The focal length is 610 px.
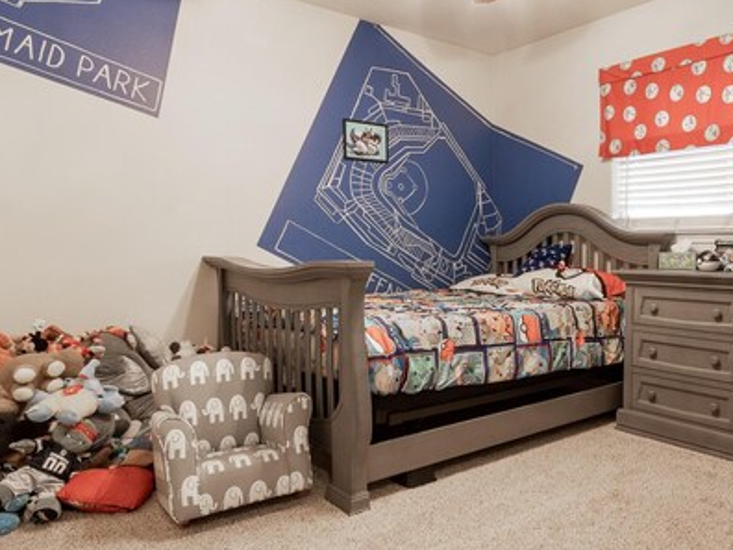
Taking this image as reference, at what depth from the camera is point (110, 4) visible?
310 centimetres

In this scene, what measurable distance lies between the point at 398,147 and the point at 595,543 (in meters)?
2.81

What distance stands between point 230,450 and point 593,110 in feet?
9.73

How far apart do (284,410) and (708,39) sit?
2895 millimetres

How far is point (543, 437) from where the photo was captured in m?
2.95

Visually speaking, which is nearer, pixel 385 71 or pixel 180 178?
pixel 180 178

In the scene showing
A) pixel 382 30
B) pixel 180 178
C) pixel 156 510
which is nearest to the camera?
pixel 156 510

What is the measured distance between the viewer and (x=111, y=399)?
261 centimetres

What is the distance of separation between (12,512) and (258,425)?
2.75ft

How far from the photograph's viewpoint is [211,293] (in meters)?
3.43

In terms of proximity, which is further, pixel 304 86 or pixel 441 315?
pixel 304 86

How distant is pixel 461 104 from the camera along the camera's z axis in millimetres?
4343

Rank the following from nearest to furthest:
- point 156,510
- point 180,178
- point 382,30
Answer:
point 156,510
point 180,178
point 382,30

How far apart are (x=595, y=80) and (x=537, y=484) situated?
2.60 metres

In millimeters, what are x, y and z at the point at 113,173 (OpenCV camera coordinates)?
(-1228, -503, 3141)

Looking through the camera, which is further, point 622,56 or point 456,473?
point 622,56

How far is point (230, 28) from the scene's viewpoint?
341 centimetres

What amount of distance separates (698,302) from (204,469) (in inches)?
86.9

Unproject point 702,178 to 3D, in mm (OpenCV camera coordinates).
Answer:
(1888, -541, 3213)

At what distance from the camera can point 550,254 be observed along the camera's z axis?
3.93 meters

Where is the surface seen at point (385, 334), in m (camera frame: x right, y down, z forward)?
(0.08, 0.23, 2.36)

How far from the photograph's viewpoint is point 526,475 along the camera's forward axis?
8.13ft

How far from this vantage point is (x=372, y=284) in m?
4.00
